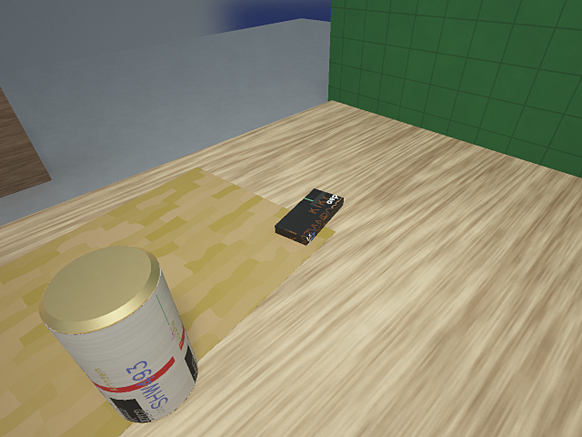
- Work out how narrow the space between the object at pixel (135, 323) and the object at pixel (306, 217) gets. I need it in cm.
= 16.5
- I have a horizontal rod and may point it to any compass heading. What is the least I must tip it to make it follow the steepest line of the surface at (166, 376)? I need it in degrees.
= 90
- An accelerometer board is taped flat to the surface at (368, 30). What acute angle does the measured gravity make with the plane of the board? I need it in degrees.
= 0
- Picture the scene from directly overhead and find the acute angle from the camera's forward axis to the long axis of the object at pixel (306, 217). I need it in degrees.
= 35
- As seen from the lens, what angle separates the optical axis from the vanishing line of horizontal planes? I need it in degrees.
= 38
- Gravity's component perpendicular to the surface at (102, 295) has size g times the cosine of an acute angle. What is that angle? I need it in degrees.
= 0
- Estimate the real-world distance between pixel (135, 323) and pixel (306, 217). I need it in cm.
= 25.6
